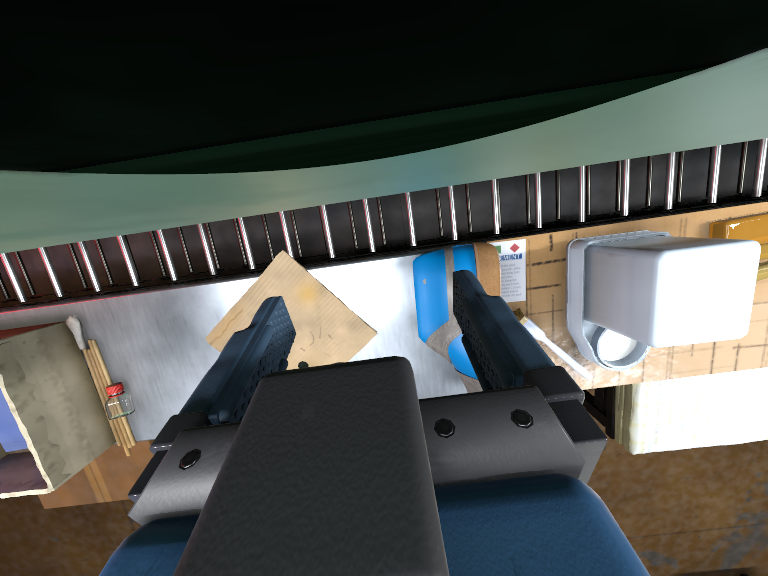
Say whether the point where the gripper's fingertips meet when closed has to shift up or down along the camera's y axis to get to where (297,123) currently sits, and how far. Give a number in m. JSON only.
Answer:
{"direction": "up", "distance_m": 0.030}

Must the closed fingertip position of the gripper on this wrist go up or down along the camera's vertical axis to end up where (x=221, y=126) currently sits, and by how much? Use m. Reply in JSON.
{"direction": "up", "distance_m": 0.028}

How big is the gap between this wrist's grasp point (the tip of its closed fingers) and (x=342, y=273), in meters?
0.240

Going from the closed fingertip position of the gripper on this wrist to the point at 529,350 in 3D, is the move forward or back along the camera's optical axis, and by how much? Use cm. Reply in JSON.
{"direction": "back", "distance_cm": 6.6}

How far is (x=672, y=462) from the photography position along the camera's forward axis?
1.366 metres

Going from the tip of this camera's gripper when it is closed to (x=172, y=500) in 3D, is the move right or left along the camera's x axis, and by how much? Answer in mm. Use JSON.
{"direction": "left", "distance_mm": 37}

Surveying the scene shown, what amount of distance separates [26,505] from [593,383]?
264.1cm

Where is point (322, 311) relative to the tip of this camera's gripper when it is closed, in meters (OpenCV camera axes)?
(-0.082, 0.025, 0.239)

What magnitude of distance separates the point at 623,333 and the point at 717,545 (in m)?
2.344

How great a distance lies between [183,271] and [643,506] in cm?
235.3

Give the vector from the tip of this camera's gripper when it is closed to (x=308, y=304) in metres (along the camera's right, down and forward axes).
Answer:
(-0.102, 0.015, 0.237)

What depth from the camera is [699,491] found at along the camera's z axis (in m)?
1.401

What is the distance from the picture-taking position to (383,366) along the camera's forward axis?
0.053 metres

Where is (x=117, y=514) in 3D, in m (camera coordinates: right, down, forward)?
(-1.421, 1.207, 1.453)

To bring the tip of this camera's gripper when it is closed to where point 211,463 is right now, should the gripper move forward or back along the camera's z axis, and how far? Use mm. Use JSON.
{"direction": "back", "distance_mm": 94}

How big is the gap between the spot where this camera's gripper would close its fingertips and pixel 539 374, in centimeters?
9.5

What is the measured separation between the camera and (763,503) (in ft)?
4.639

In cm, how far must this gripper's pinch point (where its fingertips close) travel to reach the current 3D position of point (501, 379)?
8.6

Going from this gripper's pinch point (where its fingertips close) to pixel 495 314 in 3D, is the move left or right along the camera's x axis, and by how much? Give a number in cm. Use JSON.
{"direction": "right", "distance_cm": 5.3}

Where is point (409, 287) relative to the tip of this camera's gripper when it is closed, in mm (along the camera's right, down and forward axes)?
(45, -10, 236)
